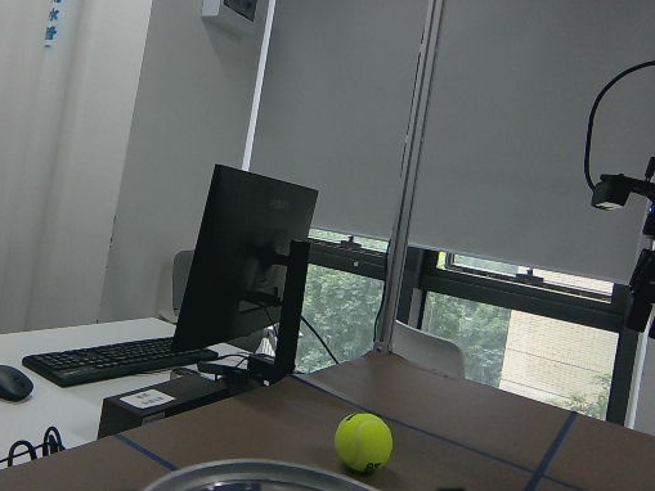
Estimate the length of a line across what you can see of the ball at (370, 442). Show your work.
Real span ≈ 6.7 cm
Edge pixels: (335, 442), (391, 442)
Apparent span = 391 - 335 = 56 px
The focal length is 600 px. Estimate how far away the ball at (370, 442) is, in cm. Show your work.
Distance = focal length · real span / apparent span = 600 · 6.7 / 56 = 71.8 cm
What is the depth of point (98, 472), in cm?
61.1
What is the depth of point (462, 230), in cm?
239.8
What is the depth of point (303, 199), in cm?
130.9
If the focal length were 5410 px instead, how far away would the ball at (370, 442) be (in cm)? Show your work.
Distance = focal length · real span / apparent span = 5410 · 6.7 / 56 = 647.3 cm
